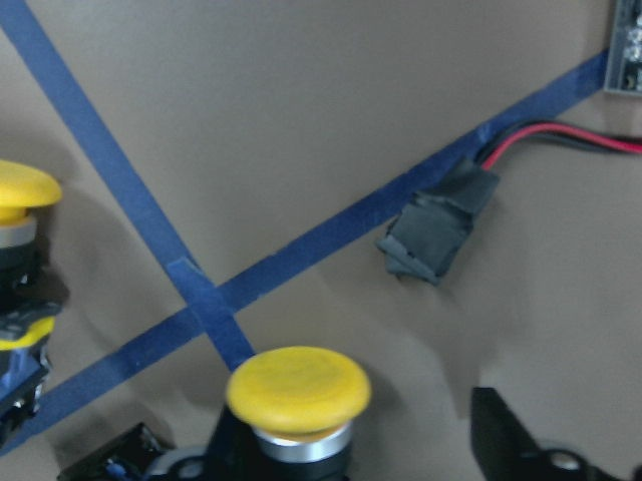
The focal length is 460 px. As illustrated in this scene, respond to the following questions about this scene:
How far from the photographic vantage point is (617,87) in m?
0.145

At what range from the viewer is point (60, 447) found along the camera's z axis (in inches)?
5.93

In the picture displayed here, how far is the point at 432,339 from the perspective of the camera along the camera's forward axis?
0.504 ft

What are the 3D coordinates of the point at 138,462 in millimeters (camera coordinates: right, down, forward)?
(-60, 72, 149)

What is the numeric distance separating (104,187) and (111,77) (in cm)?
3.2

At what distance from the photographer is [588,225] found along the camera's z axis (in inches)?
5.96

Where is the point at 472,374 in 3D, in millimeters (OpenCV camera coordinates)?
(50, 45, 156)

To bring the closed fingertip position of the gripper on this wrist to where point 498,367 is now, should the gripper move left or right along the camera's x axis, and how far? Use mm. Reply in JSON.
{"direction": "right", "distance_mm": 46}

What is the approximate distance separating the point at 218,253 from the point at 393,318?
0.060 m

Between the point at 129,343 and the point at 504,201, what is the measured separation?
0.418 feet

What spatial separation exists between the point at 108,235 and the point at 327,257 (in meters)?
0.067

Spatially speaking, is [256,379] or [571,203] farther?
[571,203]

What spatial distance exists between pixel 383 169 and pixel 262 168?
1.46 inches

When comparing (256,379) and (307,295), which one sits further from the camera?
(307,295)

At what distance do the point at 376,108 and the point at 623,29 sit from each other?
0.261 ft

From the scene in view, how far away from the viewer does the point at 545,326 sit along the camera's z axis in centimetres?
15.6

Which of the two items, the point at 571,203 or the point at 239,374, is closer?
the point at 239,374

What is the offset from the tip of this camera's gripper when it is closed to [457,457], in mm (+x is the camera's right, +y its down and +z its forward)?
(34, 17, 0)

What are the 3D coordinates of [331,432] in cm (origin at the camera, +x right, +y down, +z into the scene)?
(0.2, 5.1, 12.2)

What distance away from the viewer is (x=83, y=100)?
135 mm

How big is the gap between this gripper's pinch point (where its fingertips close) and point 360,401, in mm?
38

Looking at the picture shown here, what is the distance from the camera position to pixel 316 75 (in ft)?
0.451

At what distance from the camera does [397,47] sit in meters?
0.138

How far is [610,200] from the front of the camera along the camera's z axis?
0.494ft
